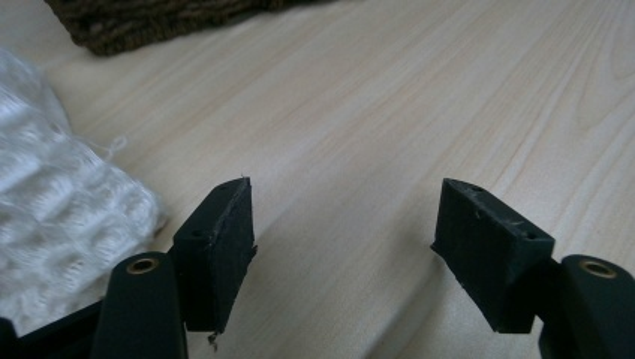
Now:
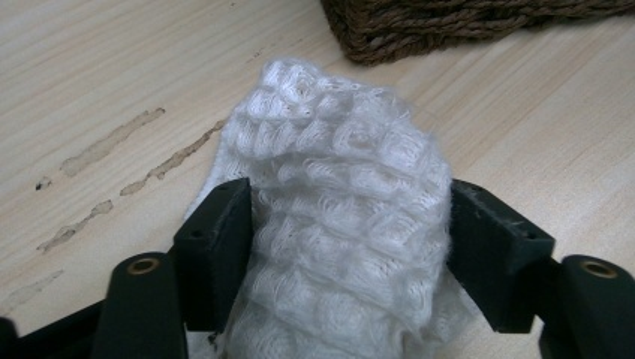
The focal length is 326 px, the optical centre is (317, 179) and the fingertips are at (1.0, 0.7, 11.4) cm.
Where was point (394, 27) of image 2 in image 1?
[106, 12]
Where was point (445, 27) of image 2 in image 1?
[156, 8]
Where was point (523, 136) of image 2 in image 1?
[248, 97]
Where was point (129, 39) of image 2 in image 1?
out of view
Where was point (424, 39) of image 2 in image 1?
[150, 24]
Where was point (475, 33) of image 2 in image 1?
[198, 14]
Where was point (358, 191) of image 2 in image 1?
out of view
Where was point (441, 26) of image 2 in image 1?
[150, 6]
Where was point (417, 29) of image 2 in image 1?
[130, 12]
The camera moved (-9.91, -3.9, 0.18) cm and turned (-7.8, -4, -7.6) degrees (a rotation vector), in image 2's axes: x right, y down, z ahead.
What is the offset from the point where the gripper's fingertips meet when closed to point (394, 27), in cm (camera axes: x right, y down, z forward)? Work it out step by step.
In image 1: (106, 12)
Lens distortion: small
Corrected for the turn = (106, 12) rotated by (7.8, 4, 7.6) degrees = (148, -67)
Shift in x = 148 - 394 = -246 px
Pixels from centre = 148 - 317 = -169 px
Depth = (focal length × move right - pixels from centre × move ahead) / shift = (326 × (-9.91) - (-169) × 0.18) / (-246) = (-3230.66 - (-30.42)) / (-246) = -3200.24 / (-246) = 13.0 cm
Right of the camera = (x - centre x) × depth / focal length = (394 - 317) × 13.0 / 326 = 3.1 cm
Down from the camera = (y - centre y) × depth / focal length = (27 - 179) × 13.0 / 326 = -6.1 cm
Offset = (right, down, depth) - fingertips = (3.1, -6.1, 13.0) - (1.0, 0.7, 11.4) = (2.1, -6.8, 1.6) cm
Would closing now pinch that exact spot? no
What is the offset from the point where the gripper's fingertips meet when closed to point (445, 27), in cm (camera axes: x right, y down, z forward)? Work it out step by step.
In image 1: (156, 8)
Lens distortion: small
Corrected for the turn = (156, 8) rotated by (7.8, 4, 7.6) degrees = (199, -67)
Shift in x = 199 - 445 = -246 px
Pixels from centre = 199 - 317 = -118 px
Depth = (focal length × move right - pixels from centre × move ahead) / shift = (326 × (-9.91) - (-118) × 0.18) / (-246) = (-3230.66 - (-21.24)) / (-246) = -3209.42 / (-246) = 13.0 cm
Right of the camera = (x - centre x) × depth / focal length = (445 - 317) × 13.0 / 326 = 5.1 cm
Down from the camera = (y - centre y) × depth / focal length = (27 - 179) × 13.0 / 326 = -6.1 cm
Offset = (right, down, depth) - fingertips = (5.1, -6.1, 13.0) - (1.0, 0.7, 11.4) = (4.1, -6.8, 1.6) cm
Would closing now pinch that exact spot? no
